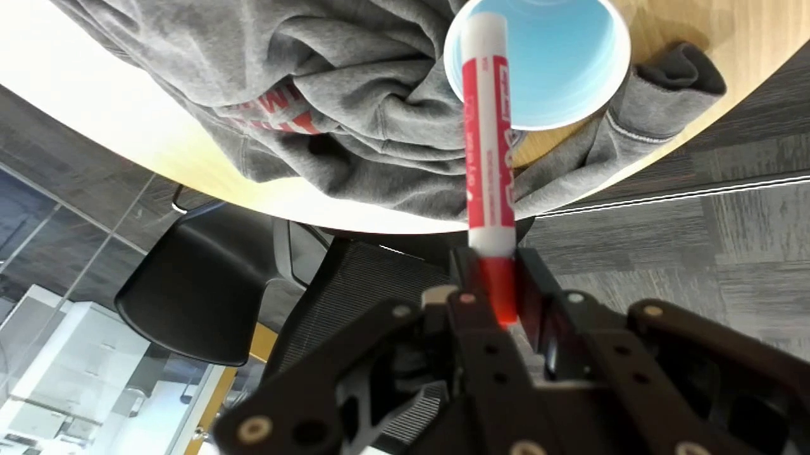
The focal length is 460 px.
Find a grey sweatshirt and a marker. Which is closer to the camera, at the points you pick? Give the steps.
Grey sweatshirt: pixel (307, 79), depth ≈ 34.8 cm
Marker: pixel (485, 68), depth ≈ 16.8 cm
Compare the depths: 16.8 < 34.8
Closer: marker
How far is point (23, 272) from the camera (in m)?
3.662
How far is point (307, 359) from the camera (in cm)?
10.1
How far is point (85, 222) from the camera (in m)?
2.683
